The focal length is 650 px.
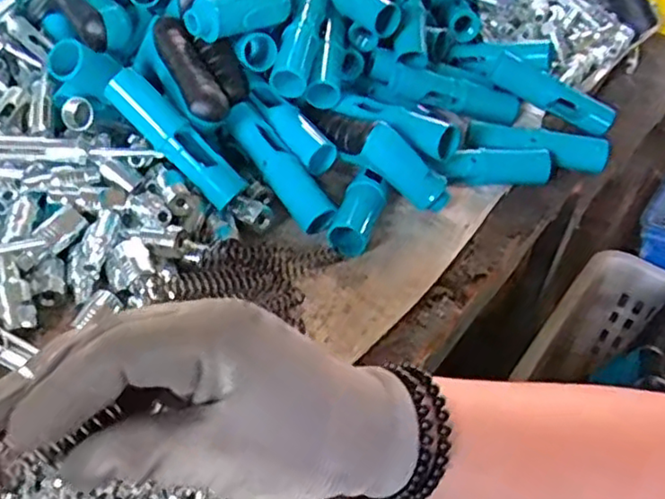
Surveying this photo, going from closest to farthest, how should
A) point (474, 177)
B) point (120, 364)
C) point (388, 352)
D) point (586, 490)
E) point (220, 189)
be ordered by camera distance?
point (120, 364) < point (586, 490) < point (388, 352) < point (220, 189) < point (474, 177)

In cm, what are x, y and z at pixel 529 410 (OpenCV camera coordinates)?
(9.6, 7.8, 31.8)

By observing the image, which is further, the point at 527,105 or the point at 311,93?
the point at 527,105

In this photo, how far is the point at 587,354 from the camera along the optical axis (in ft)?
3.496

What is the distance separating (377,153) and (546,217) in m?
0.159

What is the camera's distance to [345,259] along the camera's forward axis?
1.620ft

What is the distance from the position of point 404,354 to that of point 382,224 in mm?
129

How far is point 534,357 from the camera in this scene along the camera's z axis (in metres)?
0.964

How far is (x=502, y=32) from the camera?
2.321 feet

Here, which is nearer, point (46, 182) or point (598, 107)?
point (46, 182)

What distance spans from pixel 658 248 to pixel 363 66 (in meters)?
0.543

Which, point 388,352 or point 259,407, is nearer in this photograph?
point 259,407

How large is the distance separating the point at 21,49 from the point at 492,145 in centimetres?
43.6

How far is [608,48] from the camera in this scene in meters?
0.698

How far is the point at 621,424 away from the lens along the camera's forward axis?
0.327 metres

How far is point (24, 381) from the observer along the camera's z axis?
1.206 feet

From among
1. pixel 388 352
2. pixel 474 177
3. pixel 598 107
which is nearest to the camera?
pixel 388 352

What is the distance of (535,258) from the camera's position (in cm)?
88.4

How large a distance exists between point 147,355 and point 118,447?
3.7 cm

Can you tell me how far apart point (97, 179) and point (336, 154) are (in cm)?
18.4

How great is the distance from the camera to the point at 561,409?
1.062ft

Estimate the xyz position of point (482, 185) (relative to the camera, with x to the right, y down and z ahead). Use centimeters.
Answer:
(13.1, -5.6, 56.9)

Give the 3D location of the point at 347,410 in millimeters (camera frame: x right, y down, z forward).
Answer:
(6, 62, 249)
